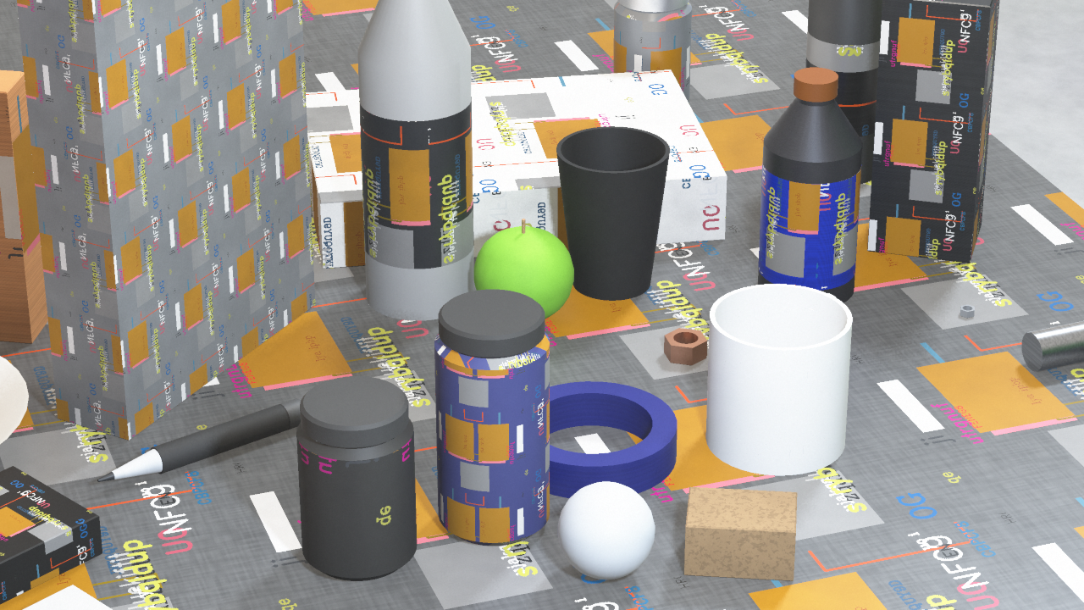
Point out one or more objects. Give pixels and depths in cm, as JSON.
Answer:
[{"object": "box", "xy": [740, 534], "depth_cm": 155.9}, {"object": "ball", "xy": [605, 530], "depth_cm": 153.9}]

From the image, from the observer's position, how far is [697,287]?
6.251 feet

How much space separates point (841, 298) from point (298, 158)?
390 mm

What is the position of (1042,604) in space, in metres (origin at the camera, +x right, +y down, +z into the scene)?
(0.288, 0.172, 1.550)

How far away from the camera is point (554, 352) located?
5.974 ft

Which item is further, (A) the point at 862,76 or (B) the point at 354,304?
(A) the point at 862,76

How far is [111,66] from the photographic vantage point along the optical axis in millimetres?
1609

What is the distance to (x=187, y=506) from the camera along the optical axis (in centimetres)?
164.6

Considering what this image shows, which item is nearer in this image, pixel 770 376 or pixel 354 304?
pixel 770 376

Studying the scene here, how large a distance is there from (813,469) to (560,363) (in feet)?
0.691

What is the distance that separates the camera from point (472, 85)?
209.8 cm

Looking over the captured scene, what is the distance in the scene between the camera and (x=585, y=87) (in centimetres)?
209.3

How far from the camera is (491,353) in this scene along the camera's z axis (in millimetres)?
1542

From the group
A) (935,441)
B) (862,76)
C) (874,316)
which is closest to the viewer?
(935,441)

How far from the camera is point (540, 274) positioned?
5.975 feet

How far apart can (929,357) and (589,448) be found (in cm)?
26.0

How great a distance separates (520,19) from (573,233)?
20.89 inches

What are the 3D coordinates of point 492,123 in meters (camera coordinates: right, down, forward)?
(-0.037, -0.137, 2.032)
